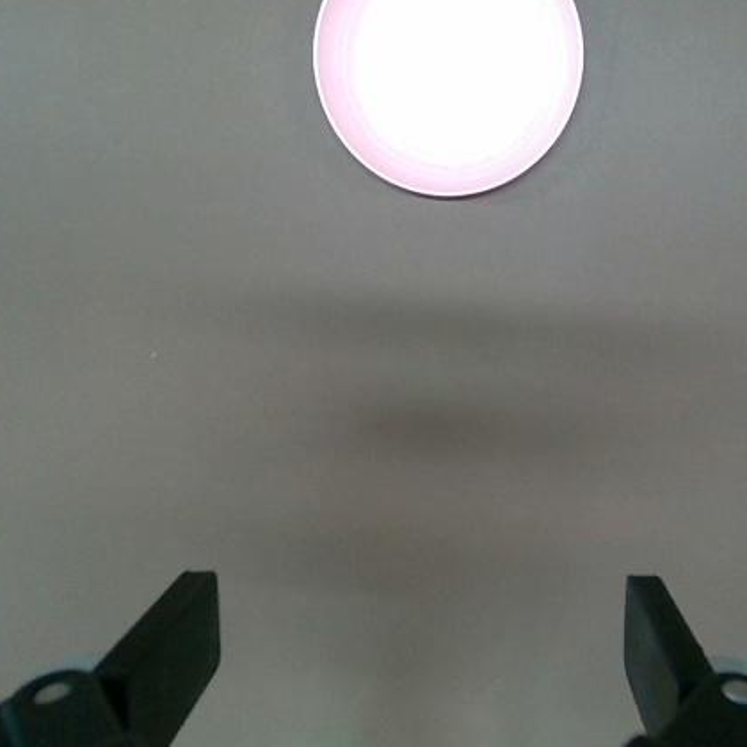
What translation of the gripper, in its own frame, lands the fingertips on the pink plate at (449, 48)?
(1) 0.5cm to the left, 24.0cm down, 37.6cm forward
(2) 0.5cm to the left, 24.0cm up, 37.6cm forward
(2)
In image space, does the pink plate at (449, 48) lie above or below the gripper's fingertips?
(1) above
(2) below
(1)
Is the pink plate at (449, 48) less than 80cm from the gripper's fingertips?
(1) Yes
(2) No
(1)
